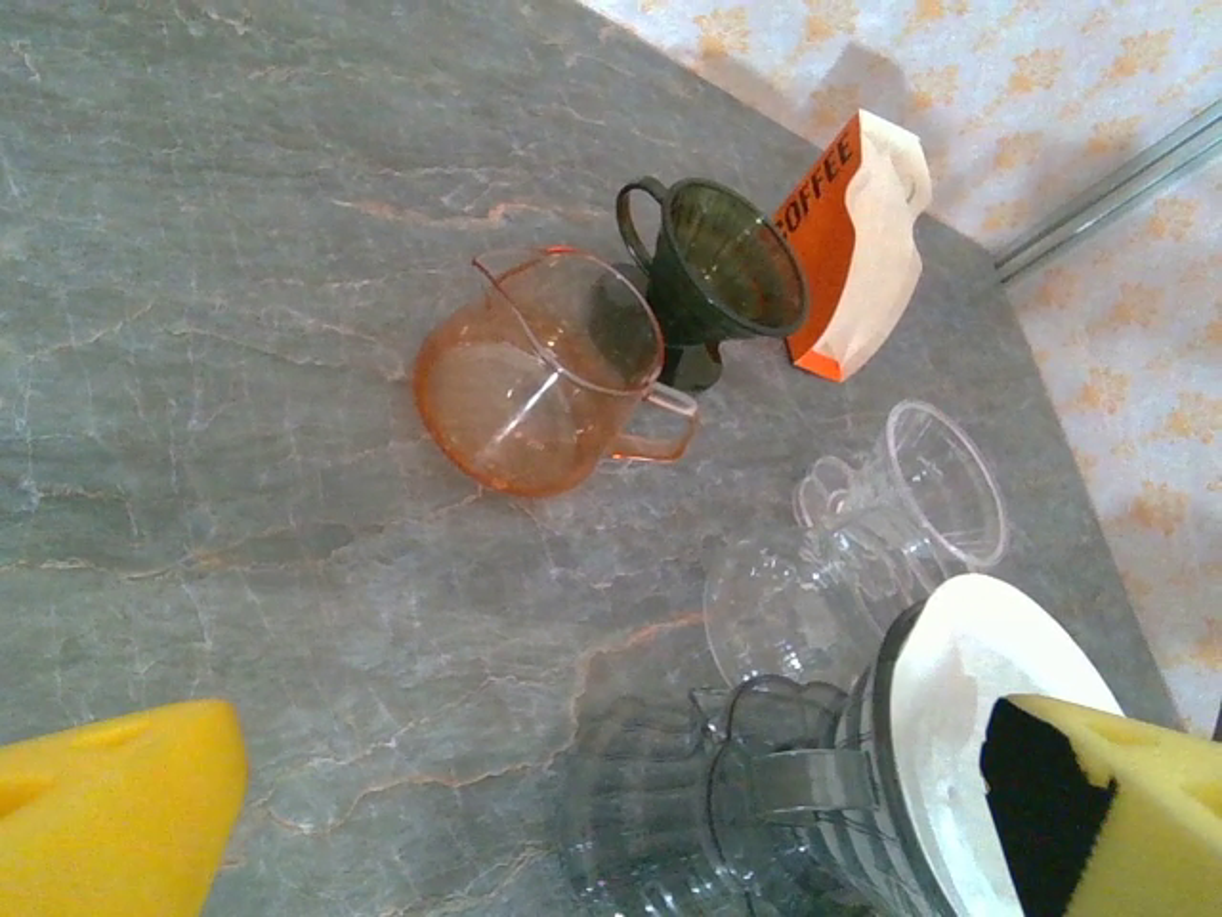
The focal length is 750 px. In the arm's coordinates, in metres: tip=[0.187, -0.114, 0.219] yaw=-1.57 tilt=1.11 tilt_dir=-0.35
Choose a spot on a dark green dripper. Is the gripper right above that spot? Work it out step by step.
Dark green dripper: pixel (716, 258)
Spot straight below the gripper: (250, 846)
Offset right in the image: about 0.182 m
Offset up in the image: about 0.322 m
Image right, in the arm's axes = (cos(yaw), sin(yaw)) = (cos(-1.57), sin(-1.57)) = (0.001, -1.000)
Image up, in the arm's axes = (-sin(yaw), cos(yaw)) = (1.000, 0.001)
Move = offset right * image right + offset up * image up = 0.182 * (0.001, -1.000) + 0.322 * (1.000, 0.001) = (0.322, -0.182) m
Goal = tip + move = (0.187, -0.114) + (0.322, -0.182) = (0.509, -0.296) m
Distance to move = sqrt(0.322^2 + (-0.182)^2) = 0.370 m
Lined up (within 0.02 m)? 0.370 >= 0.02, so no
